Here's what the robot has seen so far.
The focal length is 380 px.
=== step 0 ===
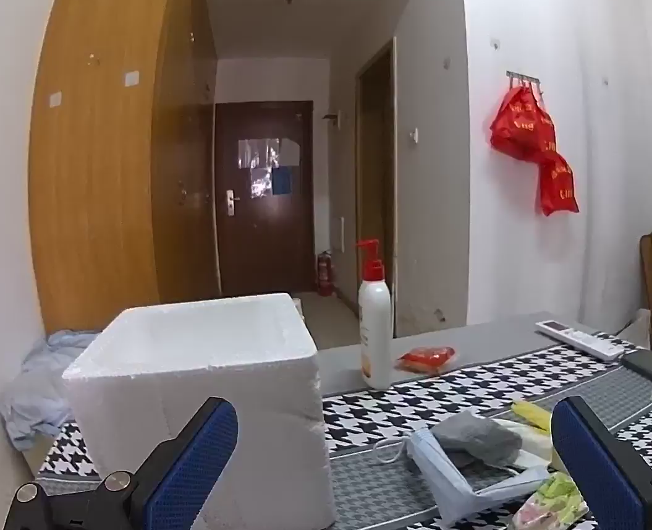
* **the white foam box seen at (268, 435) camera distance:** 0.232 metres
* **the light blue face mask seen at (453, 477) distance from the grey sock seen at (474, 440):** 0.065 metres
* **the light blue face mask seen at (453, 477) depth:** 0.248 metres
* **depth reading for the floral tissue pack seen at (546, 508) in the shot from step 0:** 0.212 metres
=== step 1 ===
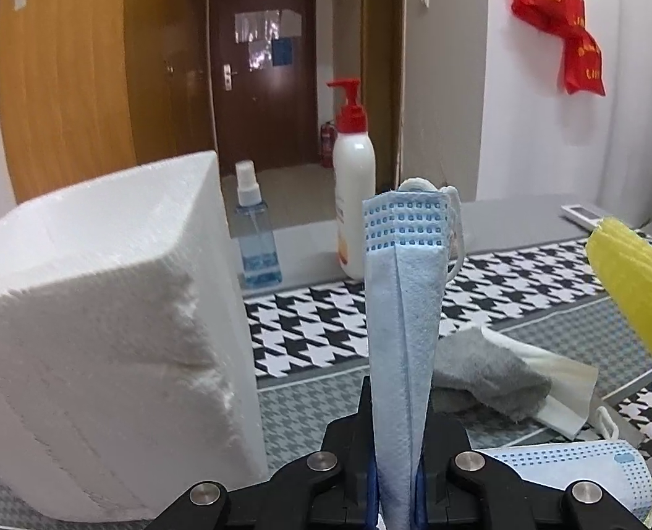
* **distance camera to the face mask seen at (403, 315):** 0.077 metres
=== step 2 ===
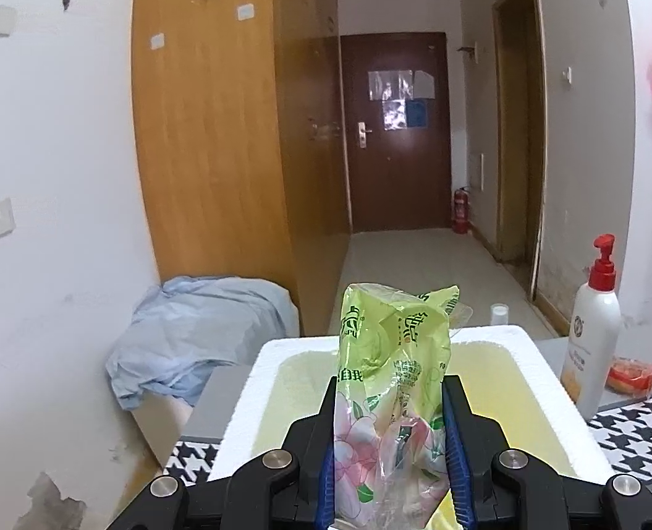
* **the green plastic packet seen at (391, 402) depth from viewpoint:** 0.095 metres
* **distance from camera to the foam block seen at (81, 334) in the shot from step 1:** 0.113 metres
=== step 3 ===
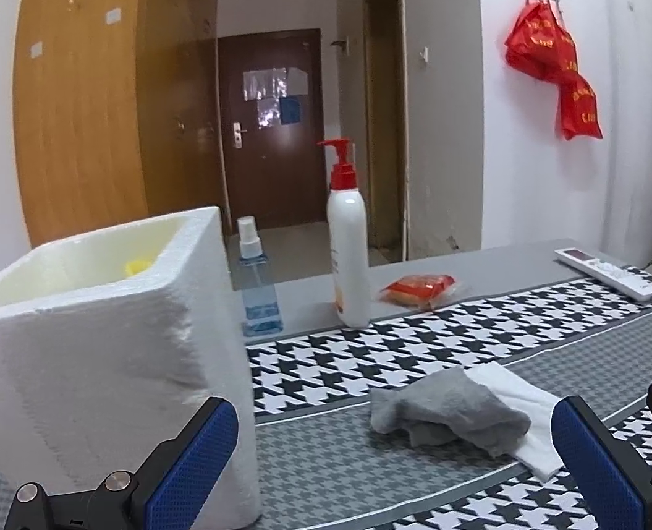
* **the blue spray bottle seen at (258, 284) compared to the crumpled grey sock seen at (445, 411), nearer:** the crumpled grey sock
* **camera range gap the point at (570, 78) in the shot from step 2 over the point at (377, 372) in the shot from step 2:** 1.266 metres
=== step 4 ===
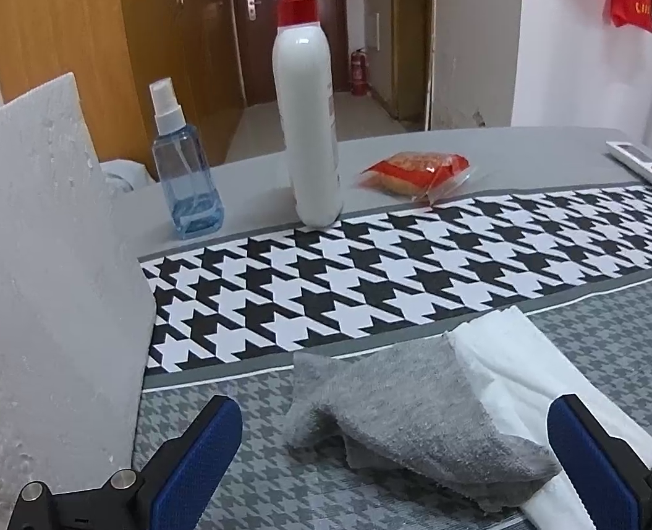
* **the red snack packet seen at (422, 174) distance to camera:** 0.291 metres
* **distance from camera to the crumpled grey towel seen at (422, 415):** 0.111 metres
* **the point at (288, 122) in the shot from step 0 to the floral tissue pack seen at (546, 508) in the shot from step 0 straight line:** 3.999 metres
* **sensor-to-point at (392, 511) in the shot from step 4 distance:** 0.127 metres
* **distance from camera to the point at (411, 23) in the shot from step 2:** 3.145 metres
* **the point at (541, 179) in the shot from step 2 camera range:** 1.906 metres
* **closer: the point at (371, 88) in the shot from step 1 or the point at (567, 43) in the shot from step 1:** the point at (567, 43) in the shot from step 1
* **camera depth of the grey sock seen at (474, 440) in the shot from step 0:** 0.300 metres
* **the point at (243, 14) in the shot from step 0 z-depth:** 2.591 metres
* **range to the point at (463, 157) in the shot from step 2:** 3.522 metres
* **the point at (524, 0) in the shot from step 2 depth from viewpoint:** 1.703 metres
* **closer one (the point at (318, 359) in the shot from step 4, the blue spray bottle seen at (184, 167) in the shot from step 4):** the point at (318, 359) in the shot from step 4
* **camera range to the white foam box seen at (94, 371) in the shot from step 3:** 0.141 metres
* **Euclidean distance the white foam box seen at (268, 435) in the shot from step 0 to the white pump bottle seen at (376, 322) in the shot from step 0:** 0.271 metres
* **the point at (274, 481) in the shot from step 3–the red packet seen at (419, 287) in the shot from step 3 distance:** 0.288 metres
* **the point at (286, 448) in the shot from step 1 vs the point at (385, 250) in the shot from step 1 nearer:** the point at (385, 250) in the shot from step 1
